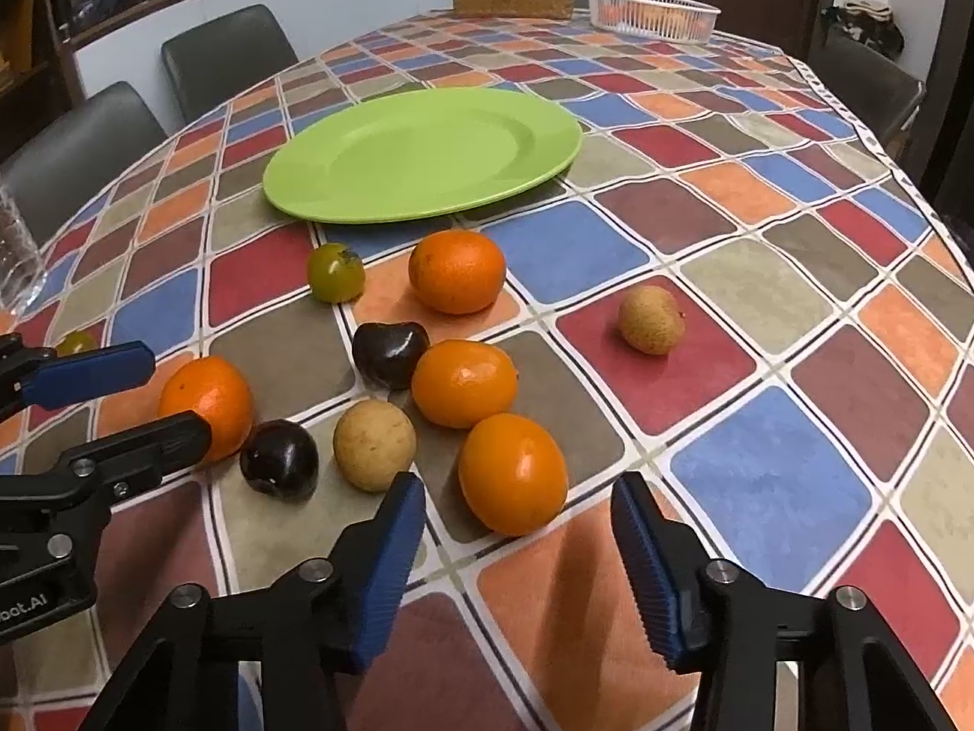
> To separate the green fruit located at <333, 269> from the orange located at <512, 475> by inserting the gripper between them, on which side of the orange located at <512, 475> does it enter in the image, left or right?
left
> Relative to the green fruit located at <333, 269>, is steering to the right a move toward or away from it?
away from
